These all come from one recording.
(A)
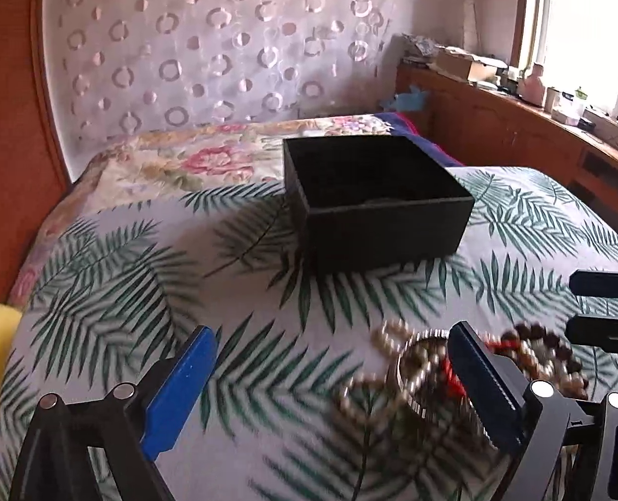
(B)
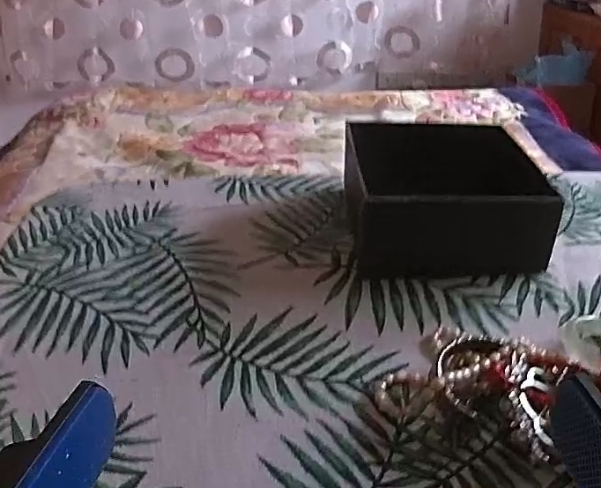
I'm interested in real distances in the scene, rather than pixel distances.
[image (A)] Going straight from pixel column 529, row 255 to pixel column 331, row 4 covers 2.06 metres.
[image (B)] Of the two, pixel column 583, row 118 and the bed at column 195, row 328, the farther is pixel column 583, row 118.
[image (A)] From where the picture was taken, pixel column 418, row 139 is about 1.22 metres away.
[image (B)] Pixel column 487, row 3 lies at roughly 2.04 metres from the camera.
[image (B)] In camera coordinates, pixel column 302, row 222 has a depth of 0.40 metres.
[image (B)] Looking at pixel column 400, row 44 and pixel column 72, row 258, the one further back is pixel column 400, row 44.
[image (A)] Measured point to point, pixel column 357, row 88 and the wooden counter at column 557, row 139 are 1.43 metres apart.
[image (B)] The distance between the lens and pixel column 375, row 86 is 2.24 metres.
